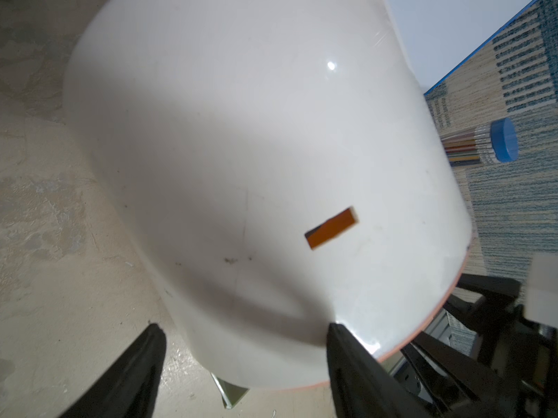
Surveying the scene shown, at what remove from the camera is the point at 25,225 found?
19.4 centimetres

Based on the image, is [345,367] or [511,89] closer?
[345,367]

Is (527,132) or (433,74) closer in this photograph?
(433,74)

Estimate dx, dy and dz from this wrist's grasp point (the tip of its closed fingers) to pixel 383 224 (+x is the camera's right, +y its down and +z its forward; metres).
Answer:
(0.053, -0.043, 0.004)

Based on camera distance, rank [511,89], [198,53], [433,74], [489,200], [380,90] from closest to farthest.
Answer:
[198,53], [380,90], [433,74], [511,89], [489,200]

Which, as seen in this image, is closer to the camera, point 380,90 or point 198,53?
point 198,53

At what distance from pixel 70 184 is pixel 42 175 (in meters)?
0.02

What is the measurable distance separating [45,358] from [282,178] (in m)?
0.29

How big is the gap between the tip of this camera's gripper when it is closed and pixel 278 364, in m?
0.02

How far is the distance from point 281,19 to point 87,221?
262mm

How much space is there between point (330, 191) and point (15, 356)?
0.30 metres

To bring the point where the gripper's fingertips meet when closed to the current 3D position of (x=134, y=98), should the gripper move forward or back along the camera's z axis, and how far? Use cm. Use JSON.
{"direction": "back", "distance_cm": 2.1}

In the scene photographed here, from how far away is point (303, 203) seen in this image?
0.09 meters

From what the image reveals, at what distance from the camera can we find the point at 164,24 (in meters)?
0.07

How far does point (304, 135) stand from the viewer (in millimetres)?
84

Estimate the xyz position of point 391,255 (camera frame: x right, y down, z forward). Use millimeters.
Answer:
(45, 18, 102)

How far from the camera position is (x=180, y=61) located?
0.238 ft

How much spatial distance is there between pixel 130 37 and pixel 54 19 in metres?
0.28

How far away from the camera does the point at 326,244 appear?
0.301ft

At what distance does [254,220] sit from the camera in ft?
0.28

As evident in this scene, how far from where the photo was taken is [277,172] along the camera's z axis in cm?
8.4

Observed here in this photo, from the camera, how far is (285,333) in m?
0.10

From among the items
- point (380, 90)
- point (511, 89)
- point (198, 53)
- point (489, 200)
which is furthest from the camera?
point (489, 200)

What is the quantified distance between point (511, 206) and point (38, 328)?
82.0 cm

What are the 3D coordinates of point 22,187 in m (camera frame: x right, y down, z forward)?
(-0.247, -0.019, 0.195)

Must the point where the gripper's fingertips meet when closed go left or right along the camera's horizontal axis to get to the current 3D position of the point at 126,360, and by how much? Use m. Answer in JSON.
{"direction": "left", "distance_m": 0.035}

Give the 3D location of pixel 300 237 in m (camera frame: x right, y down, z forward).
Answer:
(0.007, 0.010, 0.089)
